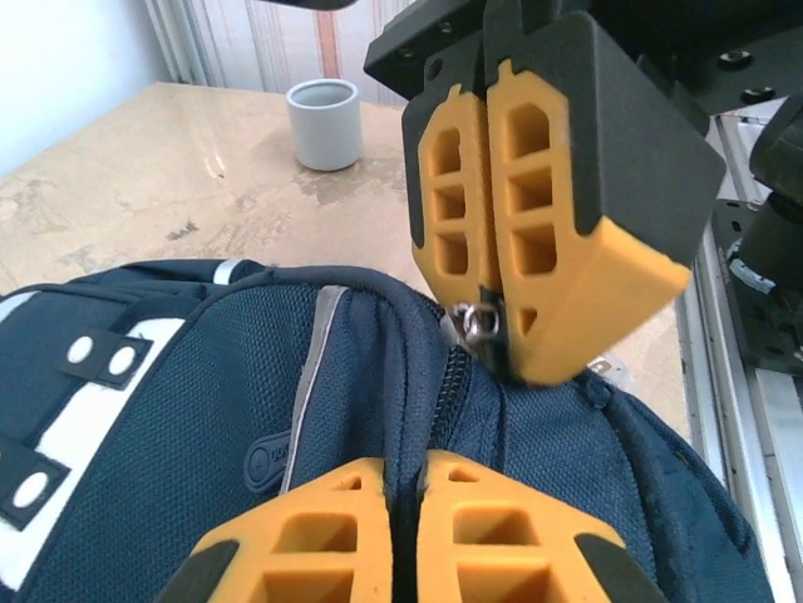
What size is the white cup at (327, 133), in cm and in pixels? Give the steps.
True size ≈ 10.0 cm
Edges: (319, 80), (334, 170)
Apparent size = √((334 − 319)² + (170 − 80)²) = 91 px
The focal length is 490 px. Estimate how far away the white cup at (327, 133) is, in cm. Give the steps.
Distance = focal length × true size / apparent size = 490 × 10.0 / 91 = 53.8 cm
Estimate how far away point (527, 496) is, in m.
0.072
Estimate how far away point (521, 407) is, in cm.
11.1
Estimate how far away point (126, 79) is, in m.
0.740
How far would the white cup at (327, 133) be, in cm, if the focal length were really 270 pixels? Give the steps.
Distance = focal length × true size / apparent size = 270 × 10.0 / 91 = 29.7 cm
